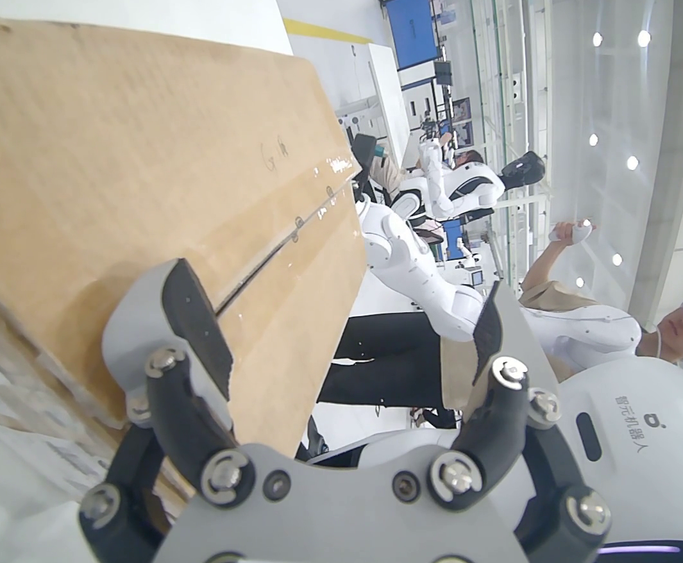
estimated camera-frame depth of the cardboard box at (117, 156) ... 0.104 m
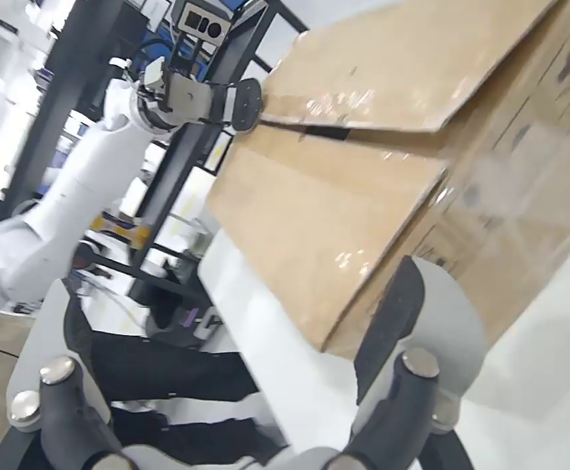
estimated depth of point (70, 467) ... 0.054 m
